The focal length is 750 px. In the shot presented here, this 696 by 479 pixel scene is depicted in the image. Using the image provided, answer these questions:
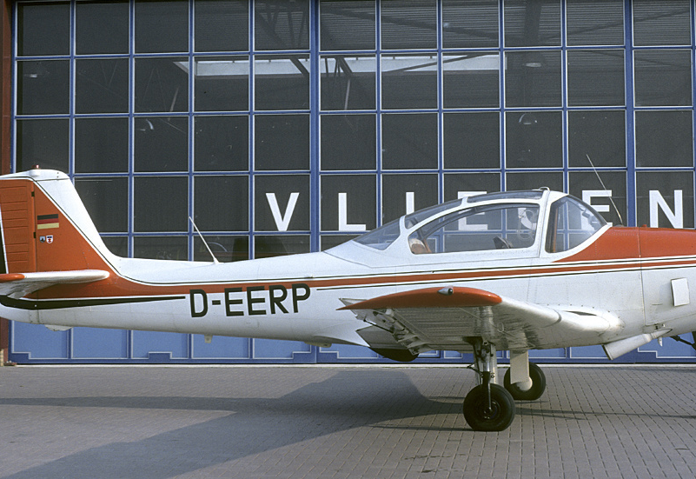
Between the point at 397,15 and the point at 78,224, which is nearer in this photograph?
the point at 78,224

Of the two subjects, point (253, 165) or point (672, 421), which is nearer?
point (672, 421)

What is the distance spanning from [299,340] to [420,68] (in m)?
6.54

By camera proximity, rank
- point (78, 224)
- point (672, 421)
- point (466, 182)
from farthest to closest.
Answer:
point (466, 182), point (78, 224), point (672, 421)

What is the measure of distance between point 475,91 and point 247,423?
24.7 ft

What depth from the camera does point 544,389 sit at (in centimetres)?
885

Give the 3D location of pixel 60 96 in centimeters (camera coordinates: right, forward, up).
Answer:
(-502, 1350, 251)

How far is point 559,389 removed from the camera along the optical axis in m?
9.39

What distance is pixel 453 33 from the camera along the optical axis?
42.2 feet

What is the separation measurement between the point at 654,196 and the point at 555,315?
22.5ft

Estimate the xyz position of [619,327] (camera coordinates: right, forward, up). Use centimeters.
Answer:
(257, 701, -83)

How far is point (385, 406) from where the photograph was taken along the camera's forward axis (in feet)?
27.5

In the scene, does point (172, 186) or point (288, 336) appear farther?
point (172, 186)

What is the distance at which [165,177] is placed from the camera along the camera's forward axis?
13115 mm

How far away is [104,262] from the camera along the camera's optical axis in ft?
28.5

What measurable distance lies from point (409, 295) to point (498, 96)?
25.5 feet

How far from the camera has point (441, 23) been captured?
12880 mm

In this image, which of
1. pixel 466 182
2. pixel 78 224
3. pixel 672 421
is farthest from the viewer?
pixel 466 182

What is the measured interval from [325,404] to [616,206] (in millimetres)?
6454

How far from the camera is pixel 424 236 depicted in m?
7.47

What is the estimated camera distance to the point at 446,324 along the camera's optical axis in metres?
6.46

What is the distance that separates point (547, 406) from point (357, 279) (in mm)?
2588

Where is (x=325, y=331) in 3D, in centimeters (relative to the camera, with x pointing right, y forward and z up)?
(-23, 789, -96)
